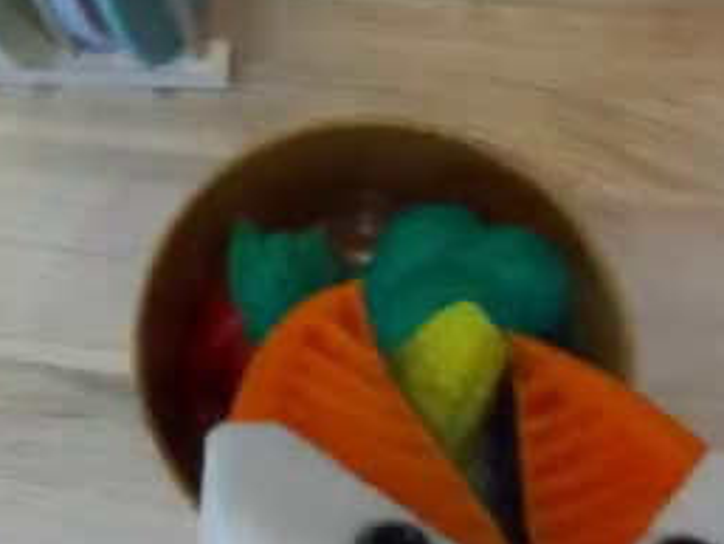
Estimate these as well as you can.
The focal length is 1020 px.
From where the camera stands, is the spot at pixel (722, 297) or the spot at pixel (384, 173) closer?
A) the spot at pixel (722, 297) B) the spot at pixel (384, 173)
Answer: B
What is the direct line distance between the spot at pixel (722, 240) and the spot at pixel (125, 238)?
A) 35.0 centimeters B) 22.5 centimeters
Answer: B
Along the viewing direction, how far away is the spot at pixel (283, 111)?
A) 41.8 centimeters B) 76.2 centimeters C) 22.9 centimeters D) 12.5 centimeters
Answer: A
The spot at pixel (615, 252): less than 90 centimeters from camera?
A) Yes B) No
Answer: A
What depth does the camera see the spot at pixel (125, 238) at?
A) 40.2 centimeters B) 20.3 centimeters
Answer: A
